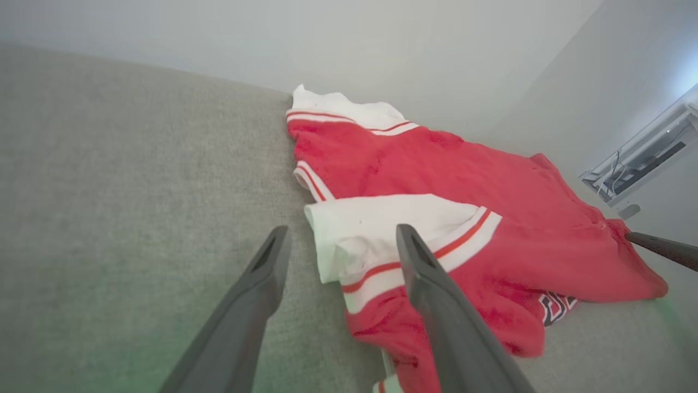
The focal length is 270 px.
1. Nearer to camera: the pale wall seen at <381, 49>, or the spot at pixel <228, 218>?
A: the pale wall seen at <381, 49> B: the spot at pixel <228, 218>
B: the spot at pixel <228, 218>
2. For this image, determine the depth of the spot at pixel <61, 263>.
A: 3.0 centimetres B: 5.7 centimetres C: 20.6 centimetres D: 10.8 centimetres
D: 10.8 centimetres
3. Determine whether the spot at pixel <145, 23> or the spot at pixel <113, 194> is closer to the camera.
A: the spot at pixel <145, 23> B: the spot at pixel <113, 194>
B: the spot at pixel <113, 194>
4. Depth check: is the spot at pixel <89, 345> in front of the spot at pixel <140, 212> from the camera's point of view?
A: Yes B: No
A: Yes
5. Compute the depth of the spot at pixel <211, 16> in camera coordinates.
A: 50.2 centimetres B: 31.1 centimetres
B: 31.1 centimetres
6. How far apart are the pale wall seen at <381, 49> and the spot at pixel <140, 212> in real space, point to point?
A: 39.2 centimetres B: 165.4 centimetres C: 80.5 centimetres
A: 39.2 centimetres
